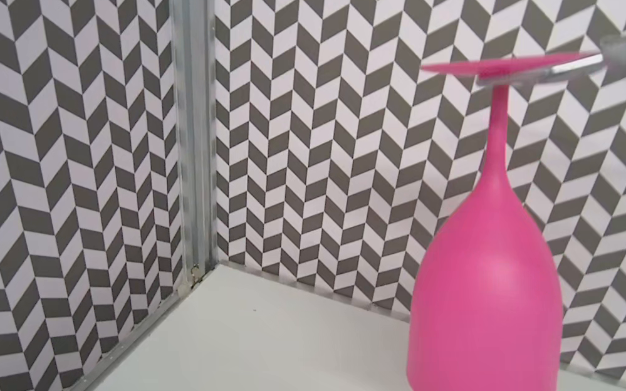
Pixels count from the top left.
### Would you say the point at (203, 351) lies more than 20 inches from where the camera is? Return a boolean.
false

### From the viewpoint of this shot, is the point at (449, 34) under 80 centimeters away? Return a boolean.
true

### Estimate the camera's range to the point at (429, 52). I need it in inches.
16.1 inches

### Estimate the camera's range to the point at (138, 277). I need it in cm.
46.4 centimeters

